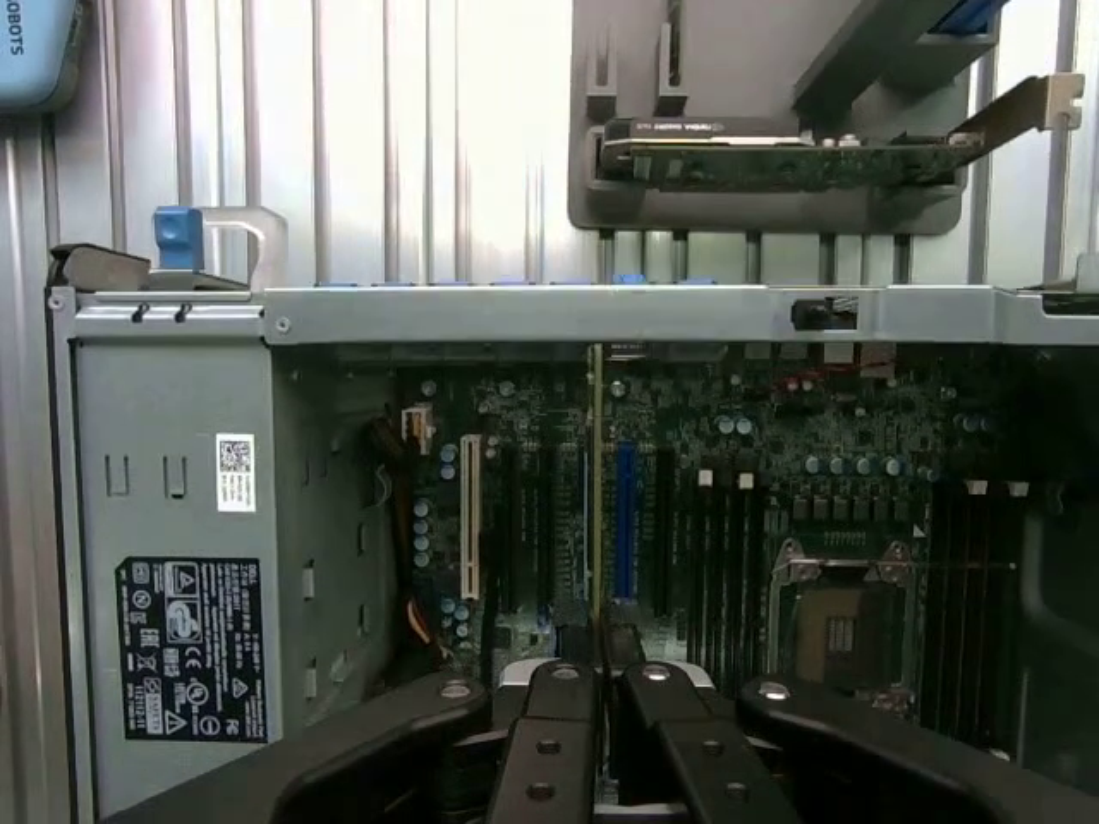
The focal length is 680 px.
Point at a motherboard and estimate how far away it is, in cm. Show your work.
Position in the image: (783, 507)
Endpoints: (412, 520), (1006, 544)
Size in the image = √((1006 − 412)² + (544 − 520)²) = 594 px
Real size ≈ 31.3 cm
Depth = focal length × real size ÷ size in the image = 680 × 31.3 ÷ 594 = 35.8 cm
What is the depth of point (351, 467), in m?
0.30
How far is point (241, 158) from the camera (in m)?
0.38
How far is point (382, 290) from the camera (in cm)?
20.9
